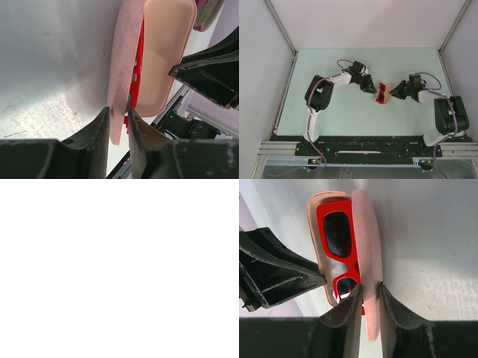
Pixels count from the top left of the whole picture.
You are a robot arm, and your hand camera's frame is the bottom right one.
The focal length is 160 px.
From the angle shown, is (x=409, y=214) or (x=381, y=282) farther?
(x=381, y=282)

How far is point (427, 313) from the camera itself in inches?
6.49

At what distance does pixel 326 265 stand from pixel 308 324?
7.06 inches

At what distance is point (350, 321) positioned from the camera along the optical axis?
0.226 feet

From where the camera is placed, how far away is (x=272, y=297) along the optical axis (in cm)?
21.7

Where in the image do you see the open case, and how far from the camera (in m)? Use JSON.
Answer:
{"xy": [366, 235], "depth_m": 0.131}

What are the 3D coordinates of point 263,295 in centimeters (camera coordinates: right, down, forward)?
(-11.8, 3.4, 21.1)

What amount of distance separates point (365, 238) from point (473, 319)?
11.3cm

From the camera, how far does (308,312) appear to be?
2.208 ft

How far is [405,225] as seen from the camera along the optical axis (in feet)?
0.464

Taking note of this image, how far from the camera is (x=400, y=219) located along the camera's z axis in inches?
5.64

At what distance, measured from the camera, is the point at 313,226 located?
0.613 ft

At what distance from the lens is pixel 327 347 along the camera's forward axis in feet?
0.127

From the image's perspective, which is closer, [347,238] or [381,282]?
[381,282]

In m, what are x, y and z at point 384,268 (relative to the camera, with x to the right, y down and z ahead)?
(0.031, 0.000, 0.188)

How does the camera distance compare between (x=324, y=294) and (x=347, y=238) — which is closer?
(x=347, y=238)

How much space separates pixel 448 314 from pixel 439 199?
0.337 feet

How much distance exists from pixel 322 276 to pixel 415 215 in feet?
0.440
